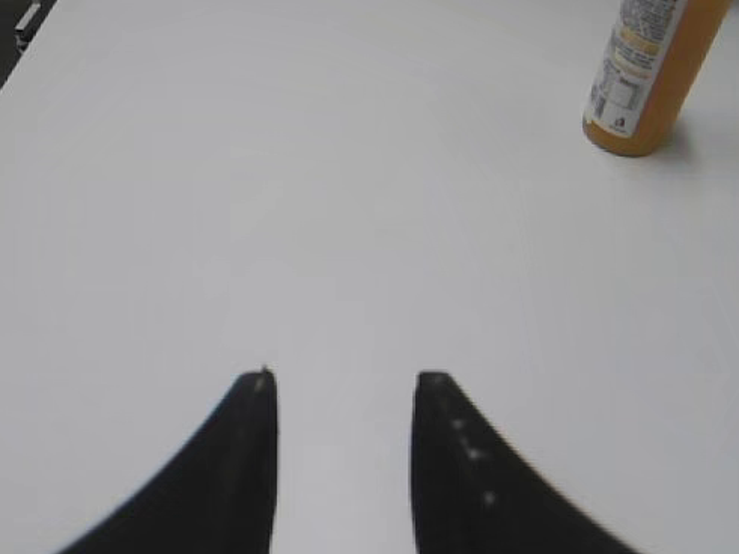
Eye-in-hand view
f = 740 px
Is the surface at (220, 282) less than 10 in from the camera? nope
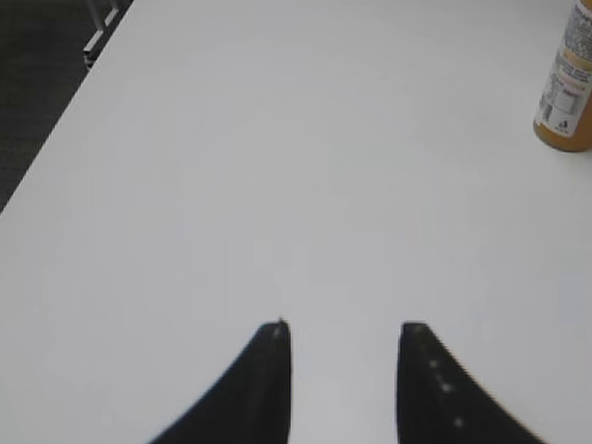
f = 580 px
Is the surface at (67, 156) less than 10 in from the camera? nope
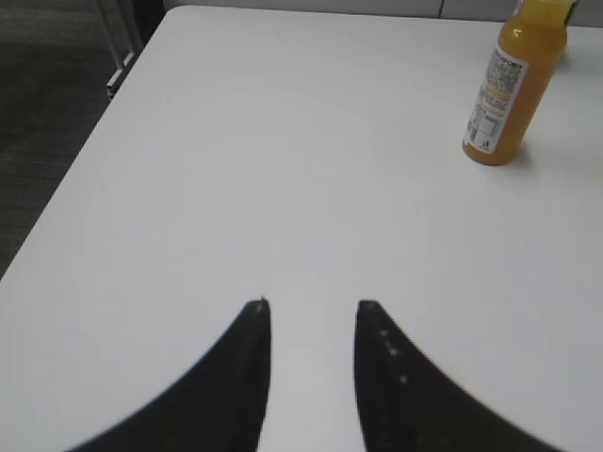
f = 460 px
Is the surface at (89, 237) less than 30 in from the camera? yep
